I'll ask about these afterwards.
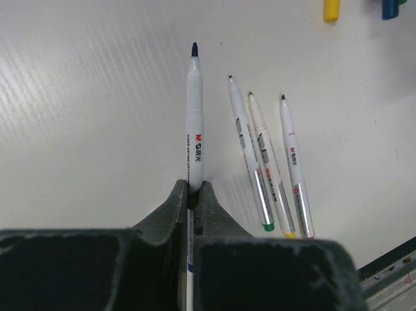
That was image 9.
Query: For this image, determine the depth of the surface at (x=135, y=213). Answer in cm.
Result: roughly 18.6 cm
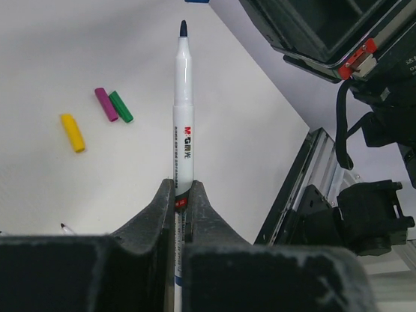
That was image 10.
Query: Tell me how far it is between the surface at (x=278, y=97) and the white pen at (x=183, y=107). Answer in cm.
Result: roughly 52.6 cm
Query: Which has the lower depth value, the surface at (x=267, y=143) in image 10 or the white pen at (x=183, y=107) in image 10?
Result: the white pen at (x=183, y=107) in image 10
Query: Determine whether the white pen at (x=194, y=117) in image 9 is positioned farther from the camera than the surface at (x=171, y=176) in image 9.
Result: no
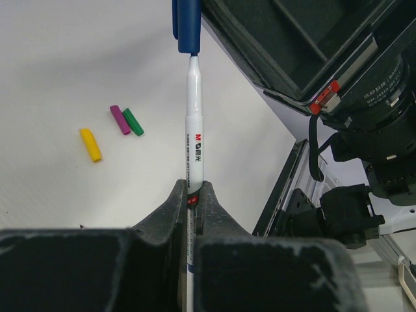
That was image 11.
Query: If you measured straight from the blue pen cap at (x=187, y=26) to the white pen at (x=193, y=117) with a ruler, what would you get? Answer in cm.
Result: roughly 4.2 cm
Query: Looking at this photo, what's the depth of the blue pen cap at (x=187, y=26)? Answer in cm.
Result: roughly 11.9 cm
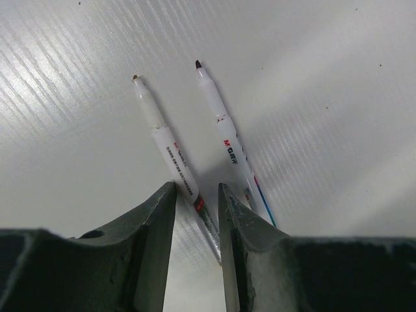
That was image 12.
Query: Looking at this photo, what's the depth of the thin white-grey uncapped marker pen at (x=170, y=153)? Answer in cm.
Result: roughly 14.3 cm
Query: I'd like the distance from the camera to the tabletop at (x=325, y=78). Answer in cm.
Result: roughly 14.2 cm
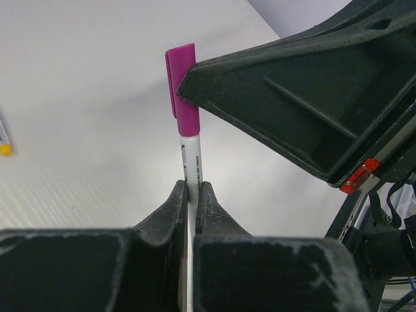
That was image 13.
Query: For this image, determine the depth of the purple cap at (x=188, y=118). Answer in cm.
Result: roughly 12.0 cm
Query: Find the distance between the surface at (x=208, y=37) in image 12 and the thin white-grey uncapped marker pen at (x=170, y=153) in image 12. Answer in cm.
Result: roughly 6.4 cm
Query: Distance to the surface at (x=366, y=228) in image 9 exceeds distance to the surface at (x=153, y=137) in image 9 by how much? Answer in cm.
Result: roughly 6.2 cm
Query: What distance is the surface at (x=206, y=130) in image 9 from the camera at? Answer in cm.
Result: roughly 19.5 cm
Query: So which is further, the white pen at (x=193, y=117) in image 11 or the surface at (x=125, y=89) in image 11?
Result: the surface at (x=125, y=89) in image 11
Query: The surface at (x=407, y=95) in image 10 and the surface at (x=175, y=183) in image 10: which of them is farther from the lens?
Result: the surface at (x=407, y=95) in image 10
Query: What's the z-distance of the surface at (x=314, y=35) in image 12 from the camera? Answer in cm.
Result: roughly 13.6 cm
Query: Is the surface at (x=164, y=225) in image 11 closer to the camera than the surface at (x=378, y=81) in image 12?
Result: yes
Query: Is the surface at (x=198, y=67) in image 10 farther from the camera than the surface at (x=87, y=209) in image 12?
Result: yes
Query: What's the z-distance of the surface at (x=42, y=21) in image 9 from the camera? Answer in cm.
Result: roughly 16.1 cm
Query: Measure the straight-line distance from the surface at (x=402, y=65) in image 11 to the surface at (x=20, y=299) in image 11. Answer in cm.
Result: roughly 21.2 cm
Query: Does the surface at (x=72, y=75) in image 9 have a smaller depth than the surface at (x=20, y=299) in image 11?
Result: no
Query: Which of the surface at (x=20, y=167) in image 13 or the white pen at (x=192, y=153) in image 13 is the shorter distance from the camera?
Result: the white pen at (x=192, y=153) in image 13
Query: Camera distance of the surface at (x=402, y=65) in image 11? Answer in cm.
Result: roughly 16.1 cm
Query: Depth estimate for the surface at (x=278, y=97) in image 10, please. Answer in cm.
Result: roughly 62.0 cm
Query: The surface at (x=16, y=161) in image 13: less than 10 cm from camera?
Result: no
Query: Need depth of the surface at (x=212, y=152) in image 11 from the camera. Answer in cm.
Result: roughly 43.8 cm
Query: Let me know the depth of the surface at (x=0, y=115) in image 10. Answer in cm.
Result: roughly 26.8 cm
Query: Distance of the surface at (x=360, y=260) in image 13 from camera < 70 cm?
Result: yes
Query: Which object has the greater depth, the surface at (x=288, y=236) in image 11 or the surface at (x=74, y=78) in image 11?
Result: the surface at (x=288, y=236) in image 11
